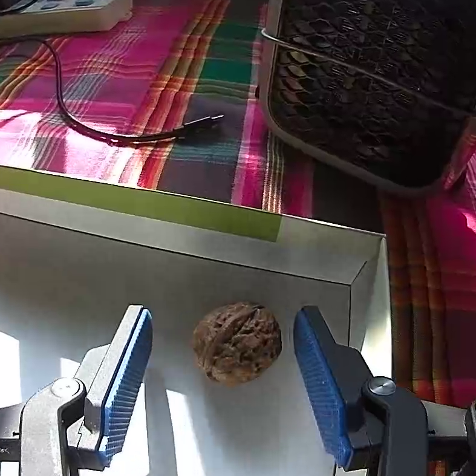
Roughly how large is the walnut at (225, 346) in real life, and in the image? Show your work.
Physical span ~ 2.8 cm
Endpoints: (195, 354), (281, 332)
Span in the image = sqrt((281 - 195)**2 + (354 - 332)**2) = 89 px
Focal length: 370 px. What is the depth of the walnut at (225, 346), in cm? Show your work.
Distance = focal length * physical span / span in the image = 370 * 2.8 / 89 = 11.6 cm
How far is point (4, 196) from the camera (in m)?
0.152
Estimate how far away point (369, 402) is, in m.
0.073
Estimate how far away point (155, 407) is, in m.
0.116
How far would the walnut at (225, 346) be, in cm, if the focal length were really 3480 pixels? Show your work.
Distance = focal length * physical span / span in the image = 3480 * 2.8 / 89 = 109.5 cm
